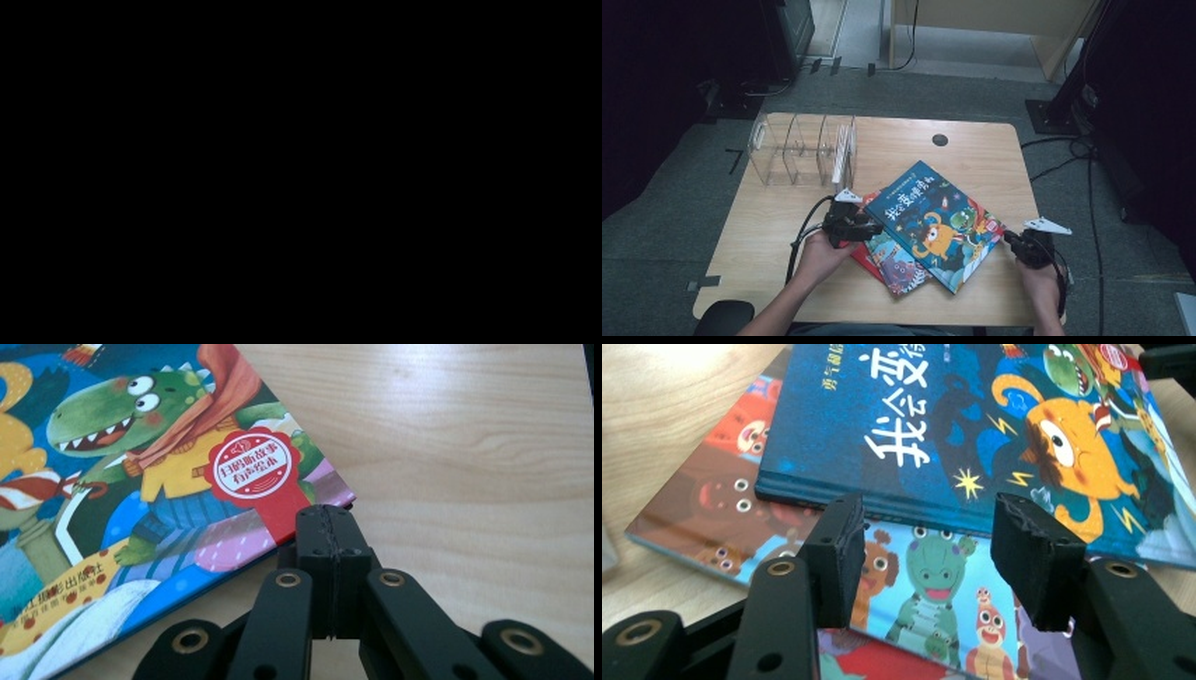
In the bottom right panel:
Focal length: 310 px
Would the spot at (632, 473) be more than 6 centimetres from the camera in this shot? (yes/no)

Yes

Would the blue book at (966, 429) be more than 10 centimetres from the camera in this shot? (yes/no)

Yes

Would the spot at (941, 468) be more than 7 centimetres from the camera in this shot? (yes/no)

Yes

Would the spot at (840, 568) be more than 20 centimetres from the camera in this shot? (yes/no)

No

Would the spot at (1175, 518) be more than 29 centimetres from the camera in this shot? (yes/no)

No

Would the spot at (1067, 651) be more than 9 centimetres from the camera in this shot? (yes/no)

Yes

